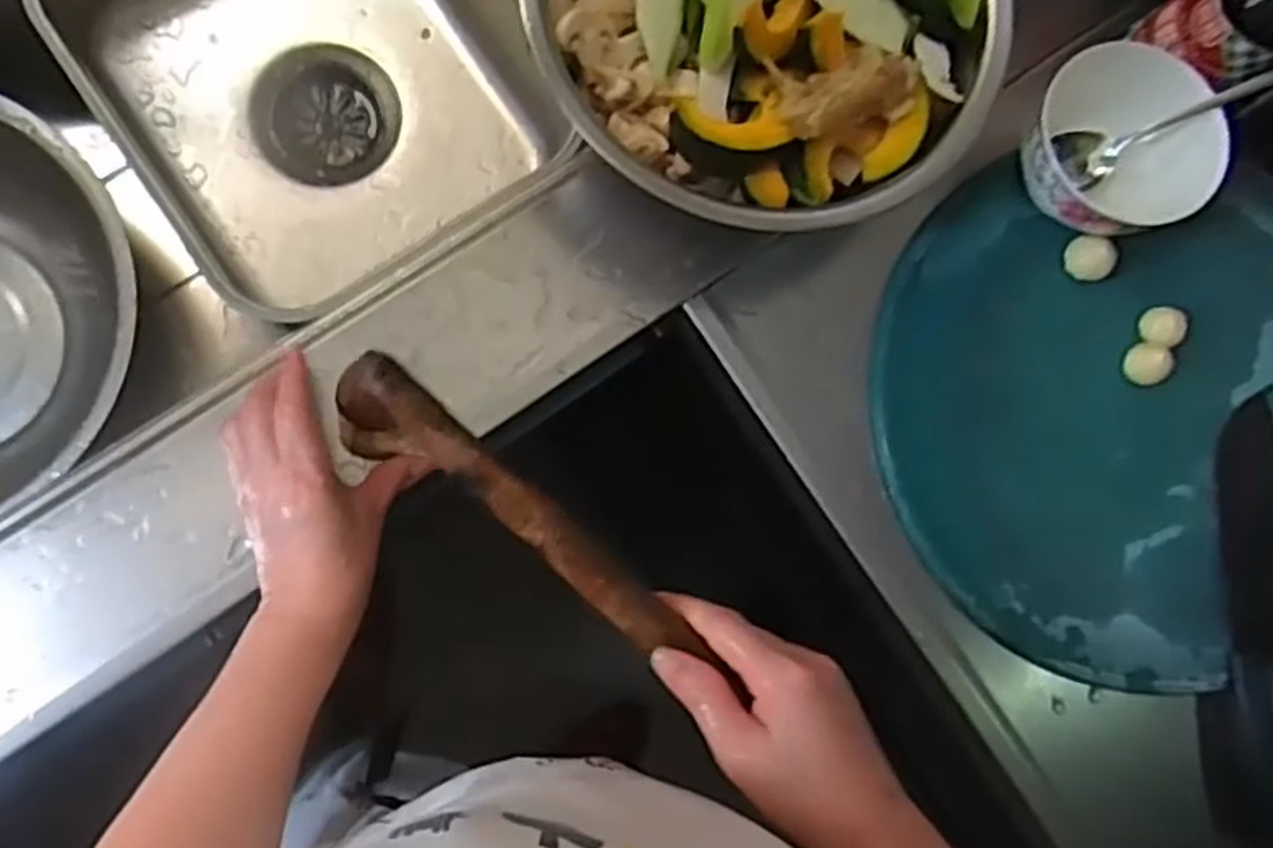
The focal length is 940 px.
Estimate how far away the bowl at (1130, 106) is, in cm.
58.1
